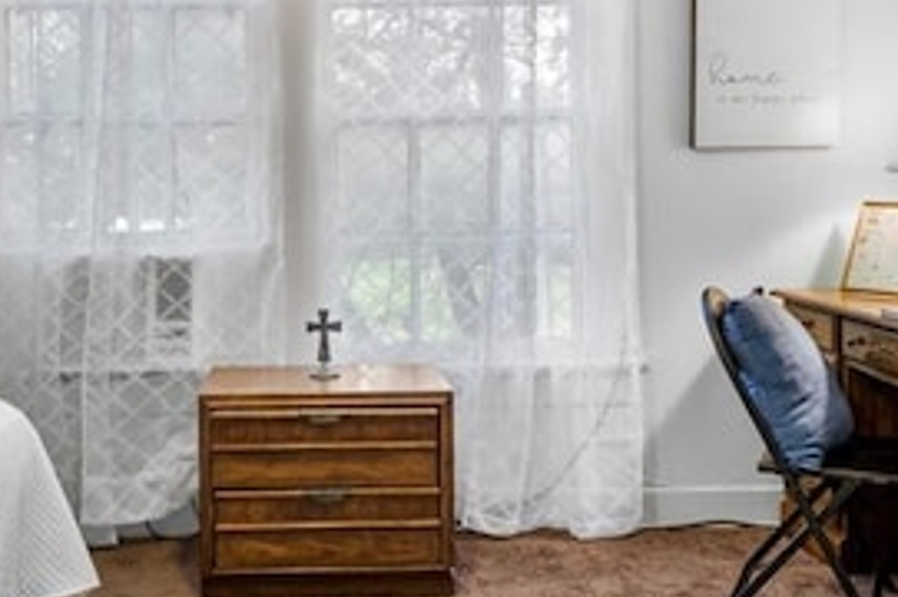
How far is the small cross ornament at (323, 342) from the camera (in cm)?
306.8
